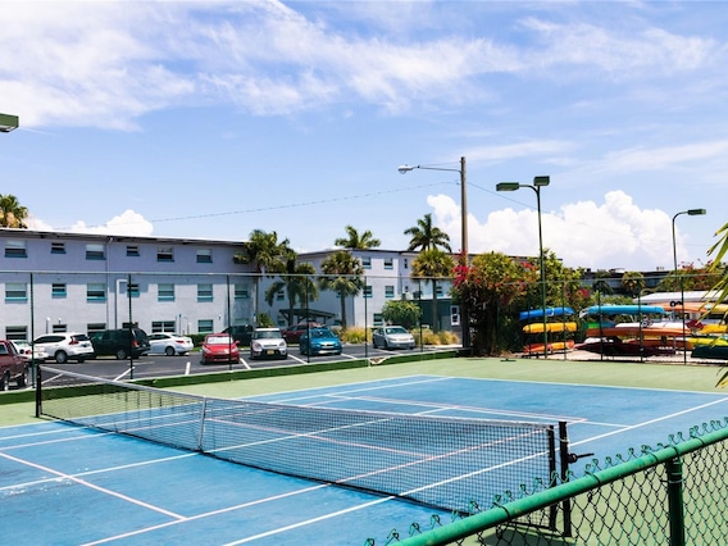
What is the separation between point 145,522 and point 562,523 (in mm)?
4954

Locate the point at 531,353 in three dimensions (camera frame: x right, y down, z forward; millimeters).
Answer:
(7343, 3520, 32111)

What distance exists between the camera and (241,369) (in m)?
25.9

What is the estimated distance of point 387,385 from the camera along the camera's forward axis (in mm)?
23478

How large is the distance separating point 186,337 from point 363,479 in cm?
2962

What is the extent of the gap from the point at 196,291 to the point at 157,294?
242 cm

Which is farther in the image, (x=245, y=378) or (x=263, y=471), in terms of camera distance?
(x=245, y=378)

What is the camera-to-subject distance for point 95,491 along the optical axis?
10.5 metres

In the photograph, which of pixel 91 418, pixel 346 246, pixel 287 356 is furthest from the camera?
pixel 346 246

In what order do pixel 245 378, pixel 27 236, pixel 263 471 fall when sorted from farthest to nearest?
pixel 27 236
pixel 245 378
pixel 263 471

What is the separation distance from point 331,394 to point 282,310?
19670 millimetres

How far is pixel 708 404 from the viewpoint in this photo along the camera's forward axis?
17.1 m

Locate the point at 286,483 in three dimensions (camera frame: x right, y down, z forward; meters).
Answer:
(-1.12, 3.06, 10.56)

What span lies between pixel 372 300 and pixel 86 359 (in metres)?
25.5

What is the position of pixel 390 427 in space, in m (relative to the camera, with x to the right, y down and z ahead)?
(0.52, 3.05, 14.40)

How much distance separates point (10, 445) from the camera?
1427 centimetres

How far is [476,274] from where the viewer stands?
32555 millimetres

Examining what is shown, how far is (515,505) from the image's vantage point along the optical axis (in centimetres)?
266

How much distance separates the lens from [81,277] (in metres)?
39.5

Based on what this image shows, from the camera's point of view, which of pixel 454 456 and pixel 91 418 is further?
pixel 91 418

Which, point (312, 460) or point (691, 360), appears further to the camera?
point (691, 360)

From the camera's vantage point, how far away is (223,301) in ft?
130

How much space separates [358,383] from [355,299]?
2883cm
